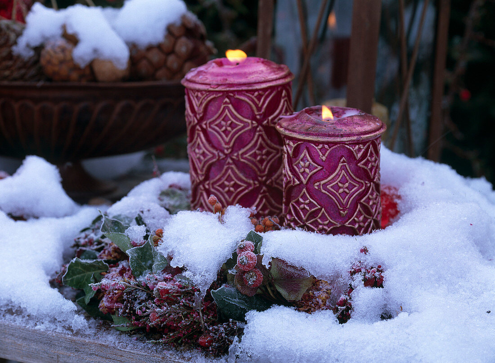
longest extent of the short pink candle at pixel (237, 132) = 97 millimeters
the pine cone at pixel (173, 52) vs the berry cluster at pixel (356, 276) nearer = The berry cluster
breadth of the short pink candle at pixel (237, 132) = 60 millimeters
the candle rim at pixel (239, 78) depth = 473 millimeters
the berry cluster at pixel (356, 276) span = 43 millimeters
